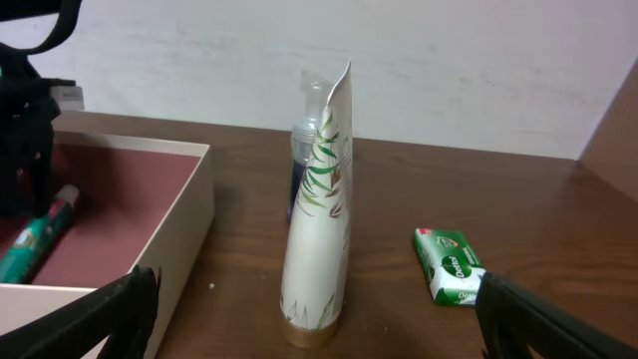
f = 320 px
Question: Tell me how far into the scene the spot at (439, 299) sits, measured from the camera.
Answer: Its depth is about 30.2 cm.

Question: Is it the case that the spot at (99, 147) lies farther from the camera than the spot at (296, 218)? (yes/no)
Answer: yes

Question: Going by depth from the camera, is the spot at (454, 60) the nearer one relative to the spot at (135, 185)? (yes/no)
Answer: no

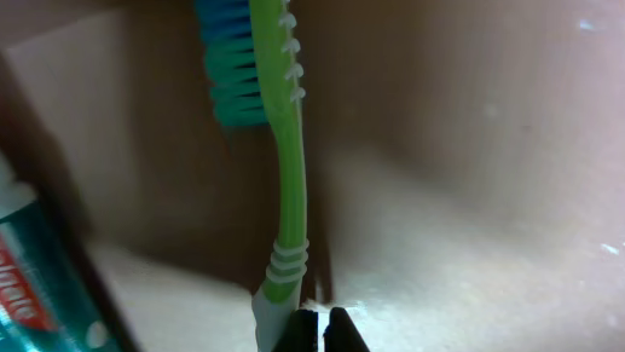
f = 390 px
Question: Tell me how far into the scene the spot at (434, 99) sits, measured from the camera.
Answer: Its depth is about 8.8 cm.

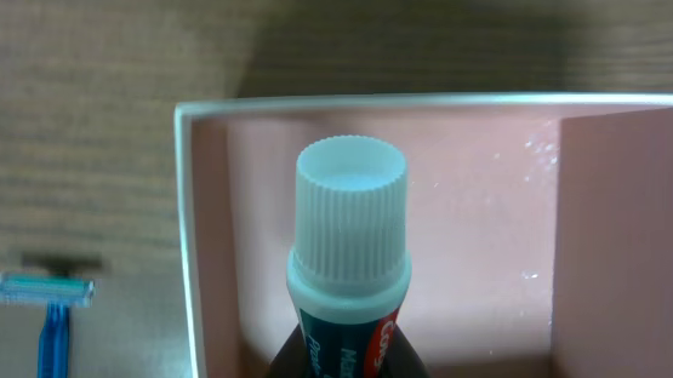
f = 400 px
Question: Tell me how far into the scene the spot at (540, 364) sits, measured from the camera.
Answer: Its depth is about 23.7 cm.

